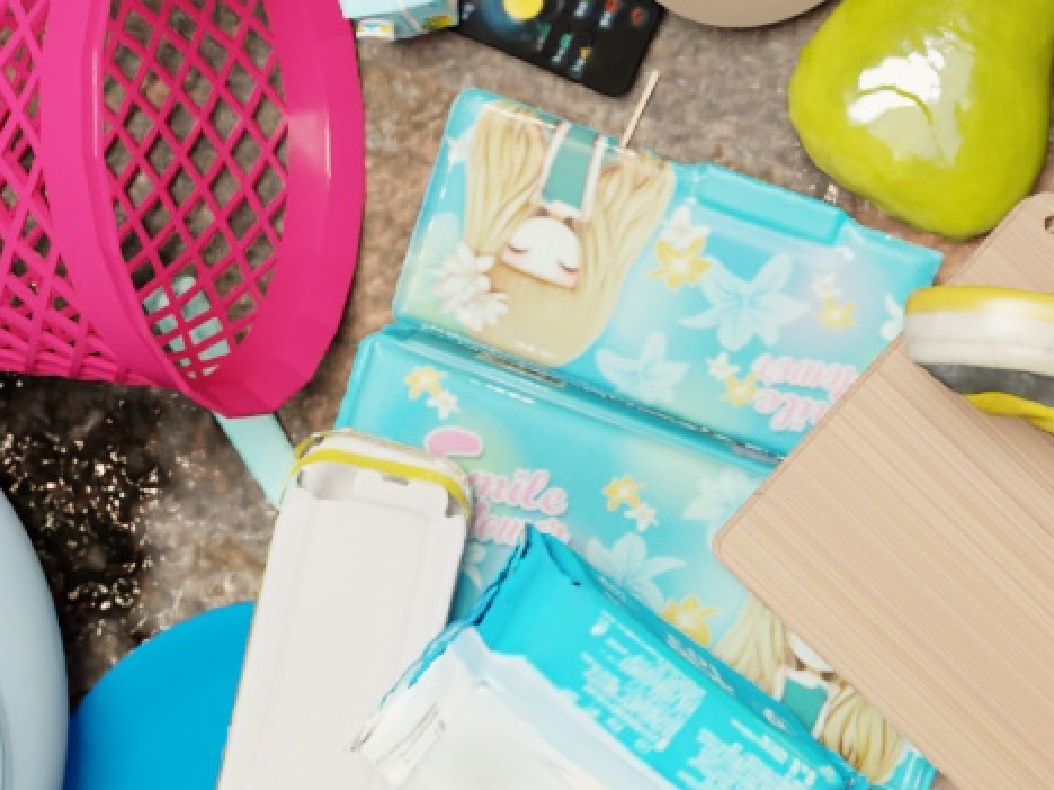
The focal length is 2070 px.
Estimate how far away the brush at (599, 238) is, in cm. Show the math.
Opposite edges: (624, 137), (512, 352)
Actual size across the view ≈ 8.5 cm
Apparent size = √((624 − 512)² + (352 − 137)²) = 242 px
Depth = focal length × actual size / apparent size = 2070 × 8.5 / 242 = 72.7 cm
